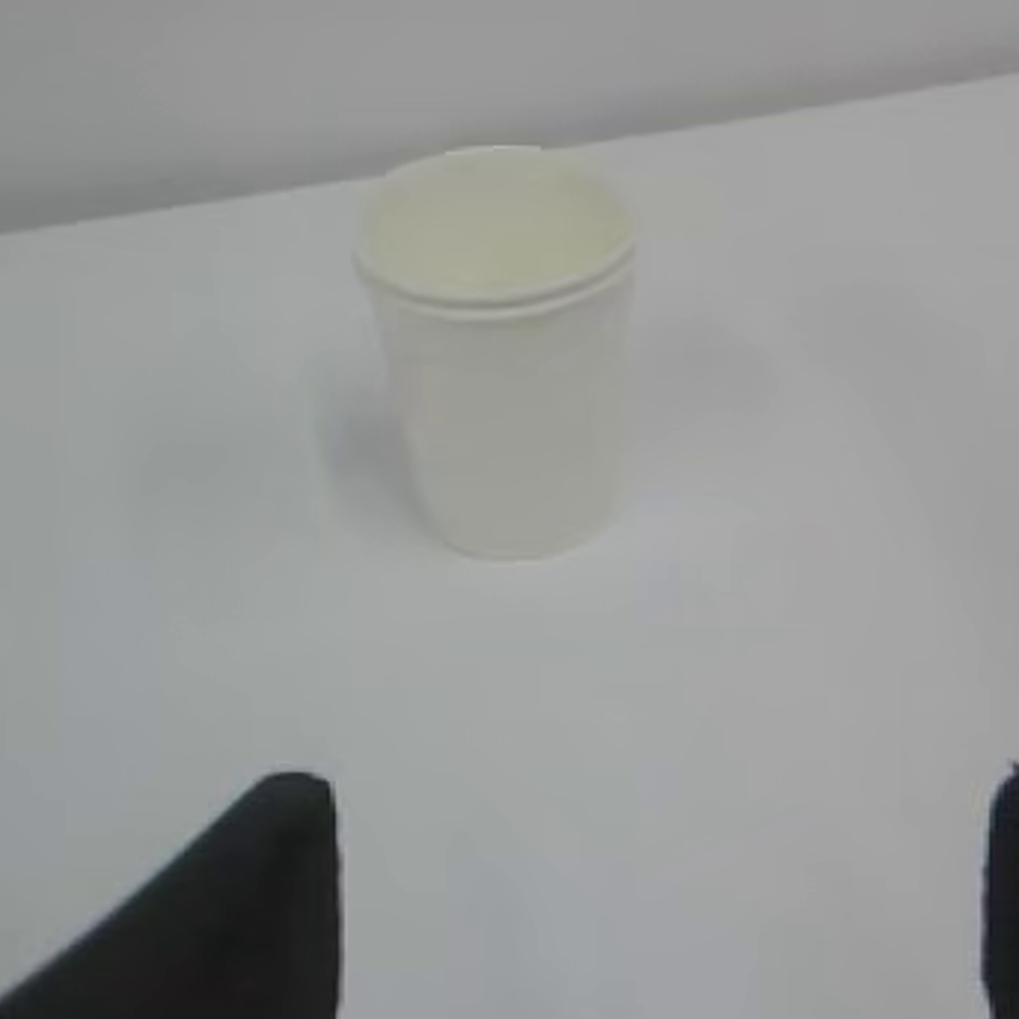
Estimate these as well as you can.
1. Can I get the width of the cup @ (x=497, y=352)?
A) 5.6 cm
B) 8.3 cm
A
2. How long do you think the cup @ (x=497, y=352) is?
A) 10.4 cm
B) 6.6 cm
A
